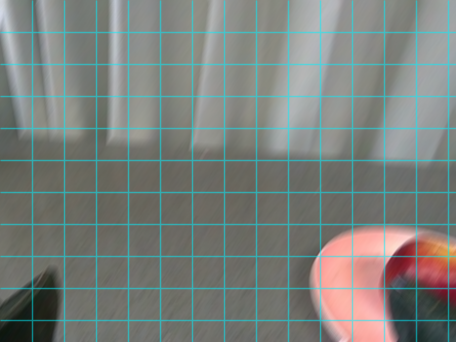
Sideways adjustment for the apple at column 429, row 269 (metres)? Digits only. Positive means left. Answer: -0.216
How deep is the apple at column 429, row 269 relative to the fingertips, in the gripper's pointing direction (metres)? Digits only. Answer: 0.209
